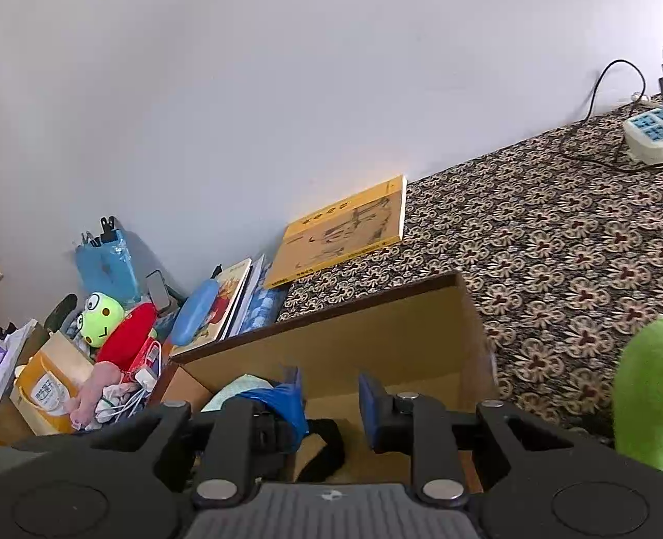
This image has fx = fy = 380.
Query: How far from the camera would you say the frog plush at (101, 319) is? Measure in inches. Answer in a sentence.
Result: The range from the camera to the frog plush at (101, 319) is 30.2 inches.
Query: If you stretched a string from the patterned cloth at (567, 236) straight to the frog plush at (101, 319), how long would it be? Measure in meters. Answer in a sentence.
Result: From the patterned cloth at (567, 236) to the frog plush at (101, 319) it is 0.891 meters.
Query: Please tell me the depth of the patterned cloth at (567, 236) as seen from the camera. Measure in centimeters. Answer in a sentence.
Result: The distance between the lens and the patterned cloth at (567, 236) is 36.0 centimeters.
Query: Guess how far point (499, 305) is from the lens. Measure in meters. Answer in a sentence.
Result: From where the picture was taken, point (499, 305) is about 0.353 meters away.
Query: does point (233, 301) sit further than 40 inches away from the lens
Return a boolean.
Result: False
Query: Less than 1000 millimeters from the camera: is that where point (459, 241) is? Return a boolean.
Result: True
